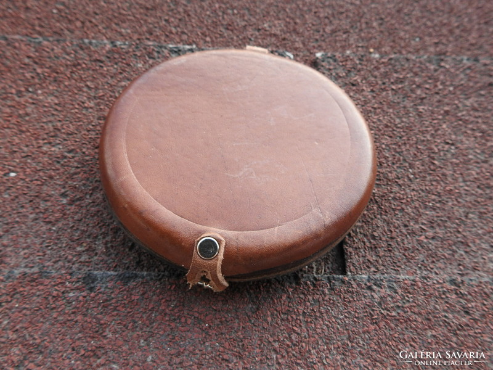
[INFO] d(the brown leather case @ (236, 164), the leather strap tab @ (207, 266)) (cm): 5
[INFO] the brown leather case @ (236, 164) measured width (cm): 13
